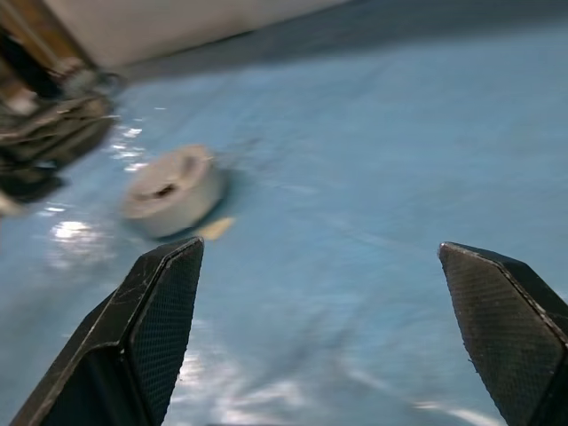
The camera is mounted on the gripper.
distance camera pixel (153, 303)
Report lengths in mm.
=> It's 68 mm away.
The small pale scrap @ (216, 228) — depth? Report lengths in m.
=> Close to 0.281 m.
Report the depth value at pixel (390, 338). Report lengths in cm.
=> That's 16.3 cm.
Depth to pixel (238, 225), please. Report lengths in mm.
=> About 272 mm from the camera.
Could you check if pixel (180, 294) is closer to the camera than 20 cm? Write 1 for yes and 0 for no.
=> 1
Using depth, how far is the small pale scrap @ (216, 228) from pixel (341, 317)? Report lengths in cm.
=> The distance is about 13.5 cm.
